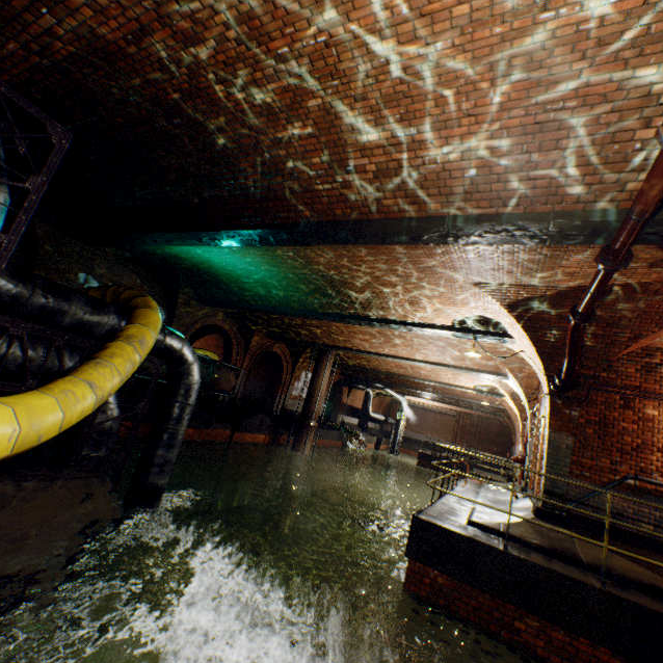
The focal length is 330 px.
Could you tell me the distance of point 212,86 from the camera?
409 centimetres

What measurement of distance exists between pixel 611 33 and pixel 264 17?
297 cm

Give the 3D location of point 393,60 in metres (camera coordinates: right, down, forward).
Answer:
(0.61, -2.64, 3.25)

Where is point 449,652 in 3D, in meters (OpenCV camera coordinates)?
(1.87, 5.09, 5.27)

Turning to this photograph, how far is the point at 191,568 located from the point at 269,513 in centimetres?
658

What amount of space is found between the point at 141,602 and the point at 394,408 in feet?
144

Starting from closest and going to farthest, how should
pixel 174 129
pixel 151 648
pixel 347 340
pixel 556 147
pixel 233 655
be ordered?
pixel 151 648 < pixel 556 147 < pixel 174 129 < pixel 233 655 < pixel 347 340

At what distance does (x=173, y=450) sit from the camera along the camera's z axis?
6.38m

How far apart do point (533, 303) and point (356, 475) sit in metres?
27.1

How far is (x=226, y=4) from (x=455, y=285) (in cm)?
614

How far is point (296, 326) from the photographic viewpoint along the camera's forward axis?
52.4 ft

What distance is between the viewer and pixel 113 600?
2.10 m

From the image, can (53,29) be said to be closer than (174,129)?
Yes

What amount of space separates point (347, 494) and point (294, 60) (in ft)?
93.6

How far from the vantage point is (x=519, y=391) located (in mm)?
12676

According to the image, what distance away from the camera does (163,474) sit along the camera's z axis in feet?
20.6

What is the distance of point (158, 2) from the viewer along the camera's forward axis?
10.6ft

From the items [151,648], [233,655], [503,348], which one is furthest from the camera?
[503,348]

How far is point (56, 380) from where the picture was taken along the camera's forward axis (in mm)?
2909

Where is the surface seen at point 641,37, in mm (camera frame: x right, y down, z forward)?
(2423, -2291, 2595)

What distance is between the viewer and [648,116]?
303 centimetres

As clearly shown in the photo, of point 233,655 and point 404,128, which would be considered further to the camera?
point 233,655

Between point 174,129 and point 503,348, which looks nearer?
point 174,129
